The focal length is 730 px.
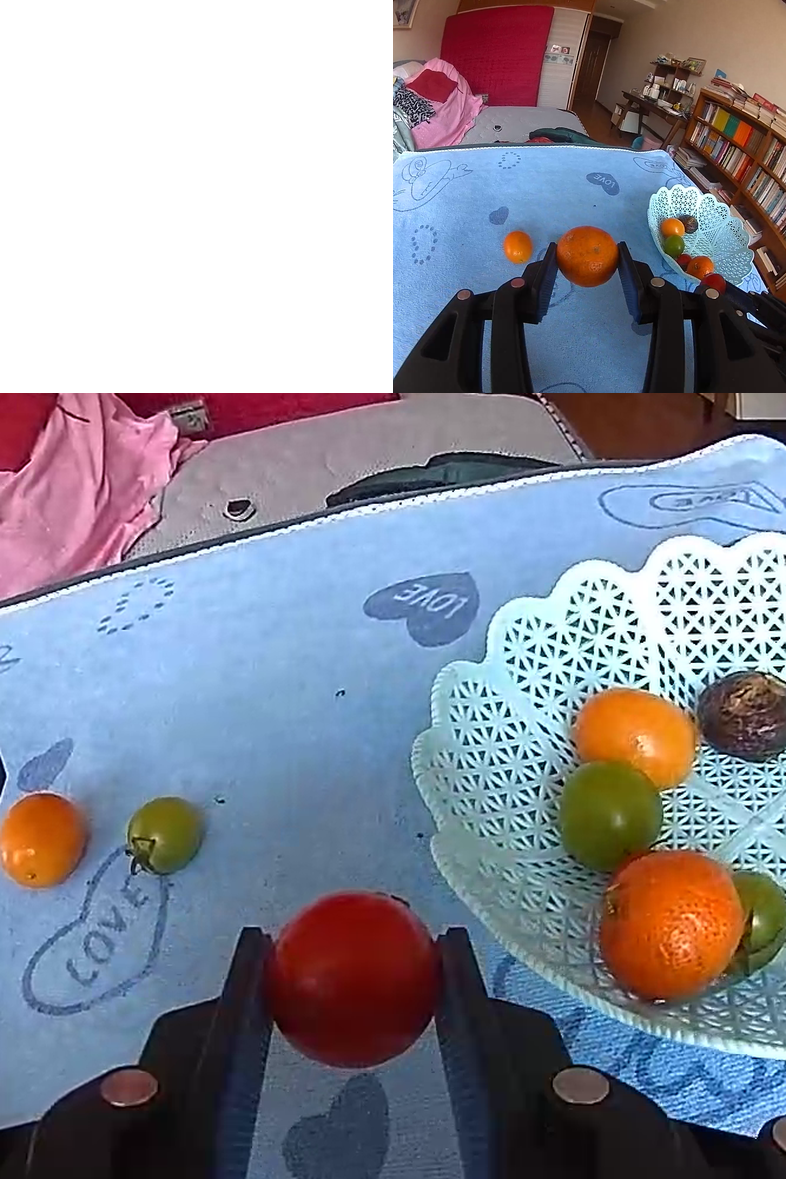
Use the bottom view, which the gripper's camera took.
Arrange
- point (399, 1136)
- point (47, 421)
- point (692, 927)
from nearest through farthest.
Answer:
point (692, 927)
point (399, 1136)
point (47, 421)

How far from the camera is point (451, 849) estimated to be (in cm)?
18.9

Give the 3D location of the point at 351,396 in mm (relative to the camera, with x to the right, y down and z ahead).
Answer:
(-155, -1592, 2668)

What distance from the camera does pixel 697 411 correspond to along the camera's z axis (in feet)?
8.876

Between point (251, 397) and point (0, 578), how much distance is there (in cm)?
196.5

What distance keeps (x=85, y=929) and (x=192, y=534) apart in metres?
1.380

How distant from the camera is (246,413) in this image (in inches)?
105.91

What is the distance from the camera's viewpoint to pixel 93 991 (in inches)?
9.36

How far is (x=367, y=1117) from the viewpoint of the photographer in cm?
19.1

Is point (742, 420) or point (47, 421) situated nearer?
point (47, 421)

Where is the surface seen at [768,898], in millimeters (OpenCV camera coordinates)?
(103, 31, 178)

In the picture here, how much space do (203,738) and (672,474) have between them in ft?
1.223

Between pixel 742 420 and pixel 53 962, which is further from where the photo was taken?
pixel 742 420

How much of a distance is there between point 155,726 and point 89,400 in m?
1.882

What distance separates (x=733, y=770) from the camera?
0.806 feet

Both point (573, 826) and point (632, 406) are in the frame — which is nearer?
point (573, 826)

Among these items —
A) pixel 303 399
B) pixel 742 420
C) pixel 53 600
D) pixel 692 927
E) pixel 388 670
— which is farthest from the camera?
pixel 303 399

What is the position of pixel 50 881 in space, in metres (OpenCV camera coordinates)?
(-0.140, 0.040, 0.273)

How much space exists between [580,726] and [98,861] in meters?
0.200

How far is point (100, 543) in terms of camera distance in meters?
1.446

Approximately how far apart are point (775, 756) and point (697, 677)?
48 millimetres

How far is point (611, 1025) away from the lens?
19.5 cm

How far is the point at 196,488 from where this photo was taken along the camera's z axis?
1.720 m
